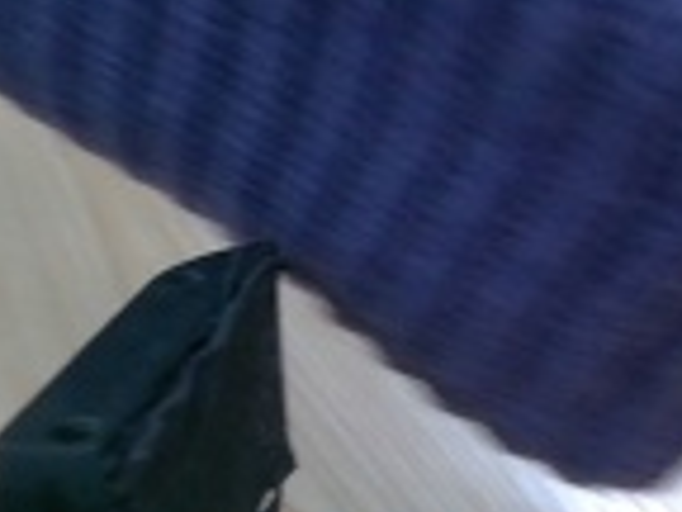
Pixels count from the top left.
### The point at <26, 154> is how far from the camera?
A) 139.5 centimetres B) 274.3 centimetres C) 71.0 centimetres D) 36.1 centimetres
D

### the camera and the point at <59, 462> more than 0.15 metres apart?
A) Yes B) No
B

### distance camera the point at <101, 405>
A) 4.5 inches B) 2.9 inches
B

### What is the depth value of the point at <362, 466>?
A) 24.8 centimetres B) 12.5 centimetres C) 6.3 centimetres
A

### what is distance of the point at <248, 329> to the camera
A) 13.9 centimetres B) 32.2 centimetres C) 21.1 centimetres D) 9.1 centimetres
D

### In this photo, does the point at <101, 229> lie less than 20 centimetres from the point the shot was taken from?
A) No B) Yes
A

